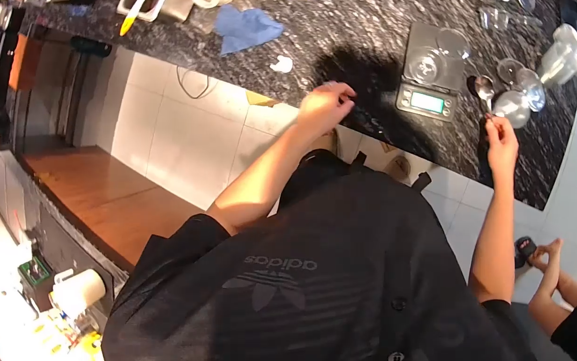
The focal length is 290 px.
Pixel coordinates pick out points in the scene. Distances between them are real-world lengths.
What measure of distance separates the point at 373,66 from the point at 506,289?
503 mm

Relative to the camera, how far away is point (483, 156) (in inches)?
20.66

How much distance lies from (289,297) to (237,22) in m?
0.579

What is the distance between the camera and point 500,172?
415 mm

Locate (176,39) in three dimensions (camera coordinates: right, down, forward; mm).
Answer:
(-307, -359, 653)

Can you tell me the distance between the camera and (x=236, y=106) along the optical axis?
1.525 m

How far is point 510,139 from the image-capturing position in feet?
1.358

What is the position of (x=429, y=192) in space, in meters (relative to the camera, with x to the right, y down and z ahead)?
(0.720, 0.075, 1.351)

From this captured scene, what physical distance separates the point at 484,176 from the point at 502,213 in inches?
6.72

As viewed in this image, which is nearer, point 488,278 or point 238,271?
point 238,271

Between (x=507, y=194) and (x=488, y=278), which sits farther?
(x=507, y=194)

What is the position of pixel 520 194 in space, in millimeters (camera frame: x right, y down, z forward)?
(534, 46, 510)

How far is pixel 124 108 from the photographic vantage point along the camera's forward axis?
179.8cm

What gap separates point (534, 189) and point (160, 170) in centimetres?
193.6

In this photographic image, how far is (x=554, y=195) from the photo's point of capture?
1178 mm

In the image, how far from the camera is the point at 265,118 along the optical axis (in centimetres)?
150.4

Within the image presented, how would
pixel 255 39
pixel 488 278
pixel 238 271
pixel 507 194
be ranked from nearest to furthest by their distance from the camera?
pixel 238 271 → pixel 488 278 → pixel 507 194 → pixel 255 39

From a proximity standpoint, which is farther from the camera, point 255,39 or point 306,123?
point 255,39

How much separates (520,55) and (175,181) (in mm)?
1833

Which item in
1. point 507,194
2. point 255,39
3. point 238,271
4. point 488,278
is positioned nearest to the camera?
point 238,271

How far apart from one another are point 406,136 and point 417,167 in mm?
834

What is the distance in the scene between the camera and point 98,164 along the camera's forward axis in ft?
6.052

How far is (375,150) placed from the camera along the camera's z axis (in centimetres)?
141.1
